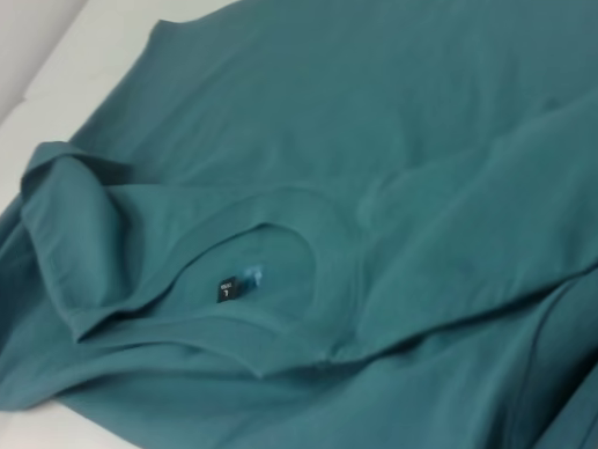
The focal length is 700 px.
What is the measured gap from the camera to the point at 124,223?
480mm

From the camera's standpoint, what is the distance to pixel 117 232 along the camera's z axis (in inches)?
18.63

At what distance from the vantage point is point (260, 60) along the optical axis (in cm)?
52.9

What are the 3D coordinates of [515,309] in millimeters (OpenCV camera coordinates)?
(81, 32, 263)

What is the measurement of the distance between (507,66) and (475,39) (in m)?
0.036

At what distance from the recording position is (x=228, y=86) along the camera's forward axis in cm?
53.8

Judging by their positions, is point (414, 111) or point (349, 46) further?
point (349, 46)

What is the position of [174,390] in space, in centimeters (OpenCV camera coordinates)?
(-6.3, 8.4, 35.8)

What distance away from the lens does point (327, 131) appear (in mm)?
415

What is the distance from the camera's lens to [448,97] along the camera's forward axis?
1.194 ft

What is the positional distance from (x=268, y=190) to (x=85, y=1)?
72.8 centimetres

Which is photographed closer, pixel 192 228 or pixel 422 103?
pixel 422 103

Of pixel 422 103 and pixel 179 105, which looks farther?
pixel 179 105

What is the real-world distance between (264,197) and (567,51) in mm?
179

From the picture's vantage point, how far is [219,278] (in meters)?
0.393

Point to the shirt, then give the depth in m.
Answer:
(426, 110), 0.370 m

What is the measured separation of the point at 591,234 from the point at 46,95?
28.73 inches

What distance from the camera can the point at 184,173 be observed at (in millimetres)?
497
